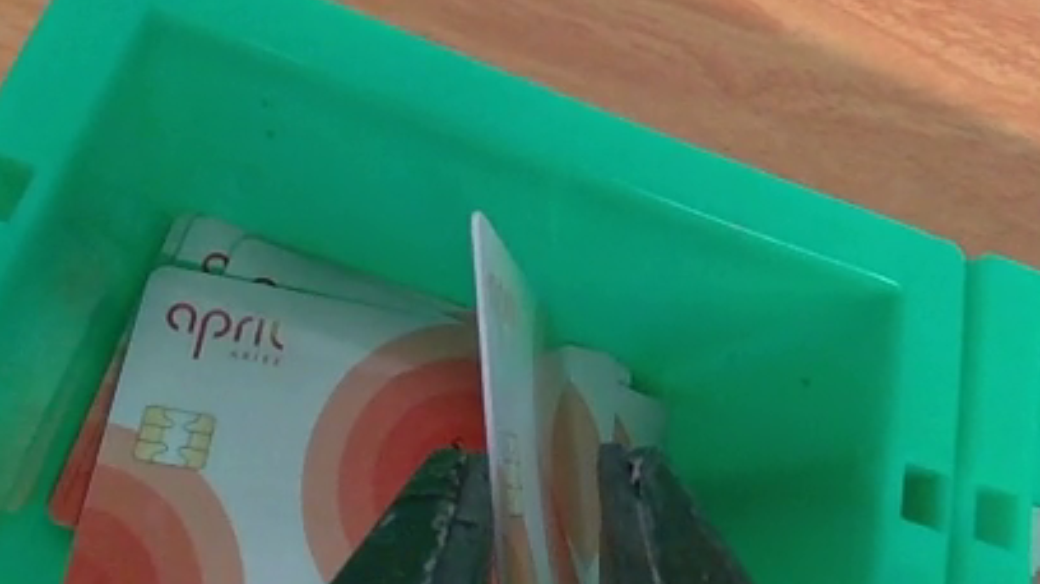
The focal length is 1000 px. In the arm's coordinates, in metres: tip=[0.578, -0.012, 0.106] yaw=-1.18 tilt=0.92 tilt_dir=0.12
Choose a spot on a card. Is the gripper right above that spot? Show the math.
Card: at (274, 419)
Where the gripper would land: (376, 542)
Error right in the picture ≈ -0.021 m
Error up in the picture ≈ 0.018 m
Picture right, in the arm's axes = (cos(yaw), sin(yaw)) = (cos(-1.18), sin(-1.18)) = (0.381, -0.925)
Picture up, in the arm's axes = (-sin(yaw), cos(yaw)) = (0.925, 0.381)
Move = error right × picture right + error up × picture up = -0.021 × (0.381, -0.925) + 0.018 × (0.925, 0.381) = (0.009, 0.026) m
Target = tip + move = (0.578, -0.012) + (0.009, 0.026) = (0.587, 0.014) m
Length of the move = √(0.009² + 0.026²) = 0.028 m
Lined up (within 0.02 m)? 0.028 ≥ 0.02, so no
